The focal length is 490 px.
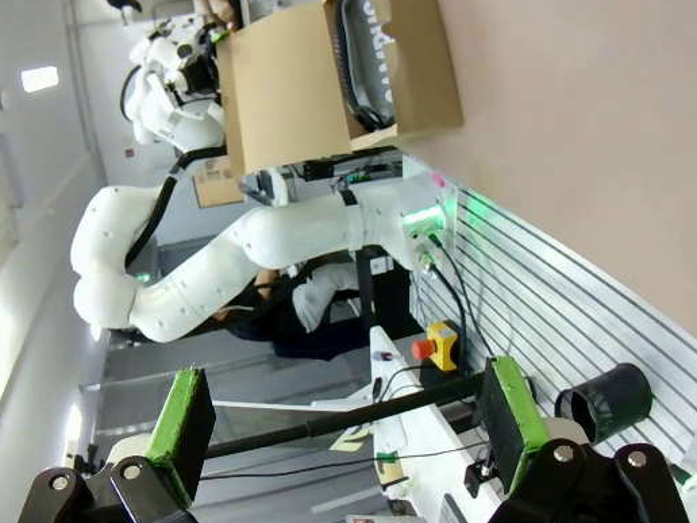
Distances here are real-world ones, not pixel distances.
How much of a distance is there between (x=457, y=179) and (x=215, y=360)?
3794mm

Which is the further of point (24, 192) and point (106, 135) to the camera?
point (106, 135)

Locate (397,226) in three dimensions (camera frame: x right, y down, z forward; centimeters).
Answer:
(9.4, -6.6, 92.9)

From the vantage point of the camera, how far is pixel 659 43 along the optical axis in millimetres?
268

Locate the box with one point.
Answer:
(330, 52)

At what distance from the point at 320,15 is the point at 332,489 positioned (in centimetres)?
294.0

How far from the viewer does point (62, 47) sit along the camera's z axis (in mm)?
4337

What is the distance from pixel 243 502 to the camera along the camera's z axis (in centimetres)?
292.4

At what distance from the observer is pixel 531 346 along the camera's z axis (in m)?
0.76

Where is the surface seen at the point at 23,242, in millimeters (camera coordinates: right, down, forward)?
(-2278, -123, 2947)

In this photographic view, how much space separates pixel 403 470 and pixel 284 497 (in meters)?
2.10

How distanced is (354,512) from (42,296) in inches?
104.43

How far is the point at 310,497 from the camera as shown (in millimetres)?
2950

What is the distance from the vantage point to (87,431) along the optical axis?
331.3 cm

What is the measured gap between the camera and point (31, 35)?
3437 millimetres

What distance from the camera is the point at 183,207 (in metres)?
5.53

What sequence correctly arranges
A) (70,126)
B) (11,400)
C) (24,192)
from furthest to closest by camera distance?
(70,126) > (24,192) > (11,400)

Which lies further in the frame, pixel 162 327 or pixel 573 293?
pixel 162 327
